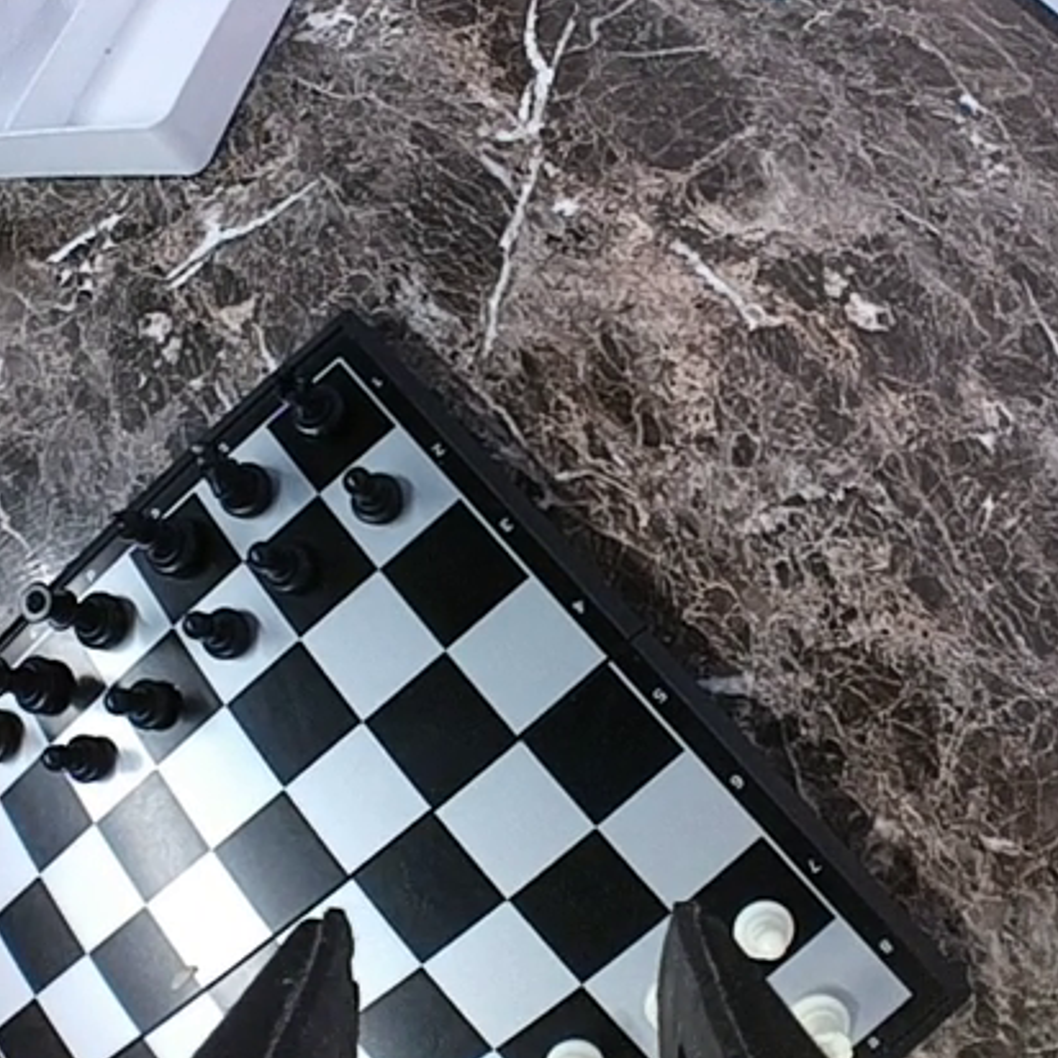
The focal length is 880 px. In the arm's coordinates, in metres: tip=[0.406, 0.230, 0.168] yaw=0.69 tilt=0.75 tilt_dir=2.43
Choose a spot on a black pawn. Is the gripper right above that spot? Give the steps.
Black pawn: pixel (224, 633)
Spot straight below the gripper: (591, 853)
Gap right in the image ≈ -0.107 m
Gap up in the image ≈ 0.061 m
Image right, in the arm's axes = (cos(yaw), sin(yaw)) = (cos(0.69), sin(0.69)) = (0.771, 0.637)
Image up, in the arm's axes = (-sin(yaw), cos(yaw)) = (-0.637, 0.771)
Move = gap right * image right + gap up * image up = -0.107 * (0.771, 0.637) + 0.061 * (-0.637, 0.771) = (-0.121, -0.021) m
New position = tip + move = (0.406, 0.230) + (-0.121, -0.021) = (0.285, 0.209) m
Length of the move = sqrt((-0.121)^2 + (-0.021)^2) = 0.123 m
Lined up (within 0.02 m)? 0.123 >= 0.02, so no
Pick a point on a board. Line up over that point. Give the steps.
Board: pixel (458, 753)
Spot straight below the gripper: (591, 853)
Gap right in the image ≈ -0.037 m
Gap up in the image ≈ 0.028 m
Image right, in the arm's axes = (cos(yaw), sin(yaw)) = (cos(0.69), sin(0.69)) = (0.771, 0.637)
Image up, in the arm's axes = (-sin(yaw), cos(yaw)) = (-0.637, 0.771)
Move = gap right * image right + gap up * image up = -0.037 * (0.771, 0.637) + 0.028 * (-0.637, 0.771) = (-0.046, -0.002) m
New position = tip + move = (0.406, 0.230) + (-0.046, -0.002) = (0.360, 0.228) m
Length of the move = sqrt((-0.046)^2 + (-0.002)^2) = 0.046 m
Already lined up (within 0.02 m)? 0.046 >= 0.02, so no
